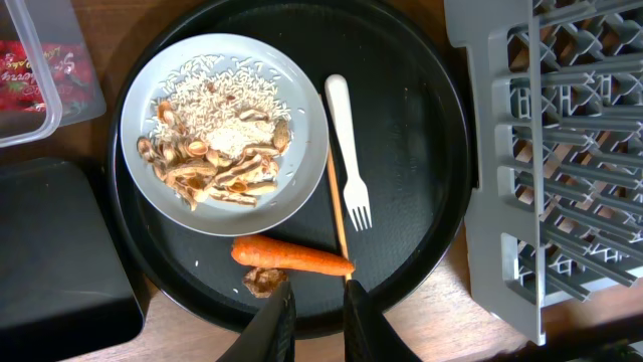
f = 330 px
<question>Can you tell me if the pale grey-white round plate at (222, 219) is right or left of the large round black tray at (349, 38) in this shot?</question>
<answer>left</answer>
<question>Where is the large round black tray at (349, 38) vertically in the frame compared to the pale grey-white round plate at (222, 219), up or down?</question>
<answer>up</answer>
<question>Given the fingertips' 0.1 meters straight-line range, does the small orange carrot lie in range?</question>
<answer>no</answer>
